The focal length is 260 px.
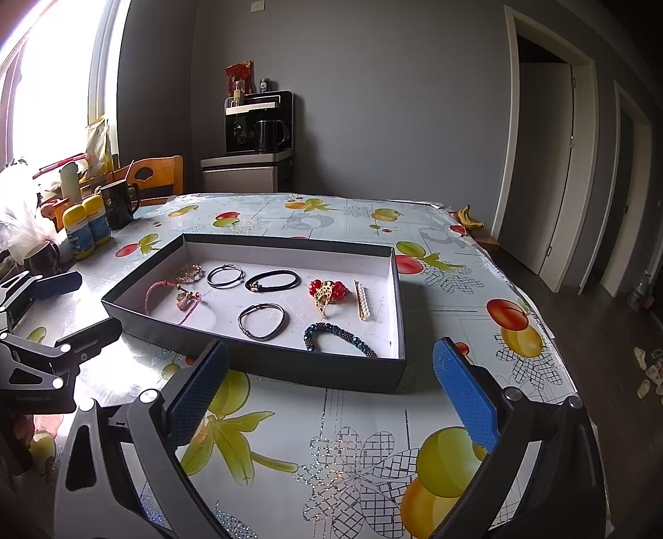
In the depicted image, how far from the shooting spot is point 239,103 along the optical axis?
1.095 m

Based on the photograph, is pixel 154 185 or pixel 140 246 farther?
pixel 154 185

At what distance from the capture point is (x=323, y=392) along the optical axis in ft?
0.578

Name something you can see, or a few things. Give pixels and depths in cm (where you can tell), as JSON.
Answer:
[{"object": "wooden chair", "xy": [153, 176], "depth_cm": 70.9}, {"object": "pearl clip", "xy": [361, 299], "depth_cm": 26.7}, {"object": "cabinet", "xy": [257, 125], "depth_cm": 113.9}, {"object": "shallow dark box", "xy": [290, 365], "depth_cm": 16.9}, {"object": "dark blue bead bracelet", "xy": [338, 334]}]

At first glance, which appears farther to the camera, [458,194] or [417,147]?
[458,194]

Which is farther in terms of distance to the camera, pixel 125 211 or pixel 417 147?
pixel 417 147

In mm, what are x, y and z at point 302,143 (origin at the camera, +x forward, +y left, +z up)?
(1306, 142, 726)

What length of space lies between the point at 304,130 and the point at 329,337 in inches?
53.28

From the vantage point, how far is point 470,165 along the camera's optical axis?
123.6 centimetres

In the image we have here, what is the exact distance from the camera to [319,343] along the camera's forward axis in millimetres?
216

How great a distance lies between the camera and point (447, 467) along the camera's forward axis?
0.116 metres

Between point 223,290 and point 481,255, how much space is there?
0.396 meters

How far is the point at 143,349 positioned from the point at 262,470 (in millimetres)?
165

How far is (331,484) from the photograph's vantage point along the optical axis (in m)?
0.114

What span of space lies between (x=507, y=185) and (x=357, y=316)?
5.205 feet

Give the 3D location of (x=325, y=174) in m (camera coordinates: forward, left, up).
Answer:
(1.382, 0.012, 0.557)

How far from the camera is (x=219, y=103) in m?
1.199

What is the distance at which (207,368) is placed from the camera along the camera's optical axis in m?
0.087
